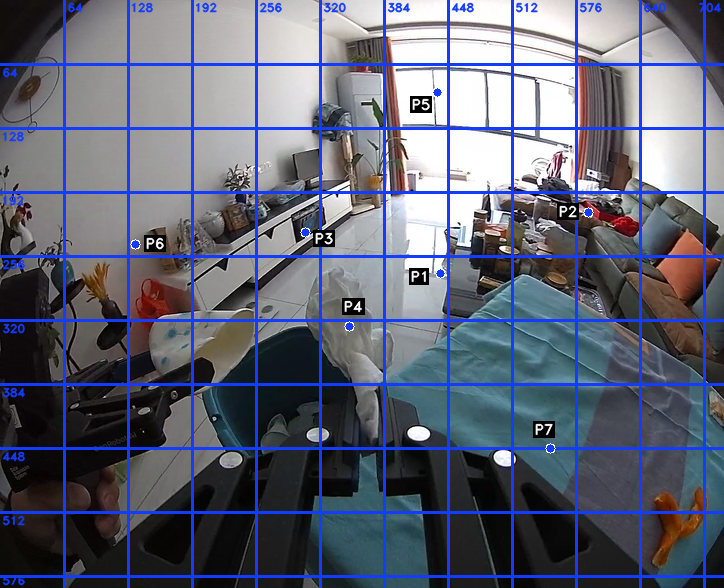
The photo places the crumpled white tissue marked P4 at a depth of 0.12 m.
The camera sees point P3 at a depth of 2.19 m.
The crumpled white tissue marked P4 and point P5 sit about 5.35 m from each other.
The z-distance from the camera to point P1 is 1.88 m.
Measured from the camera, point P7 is 0.18 m away.
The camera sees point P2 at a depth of 1.74 m.
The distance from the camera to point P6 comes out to 1.19 m.
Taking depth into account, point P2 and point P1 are 1.58 m apart.
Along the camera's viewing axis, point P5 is 3.59 m out.
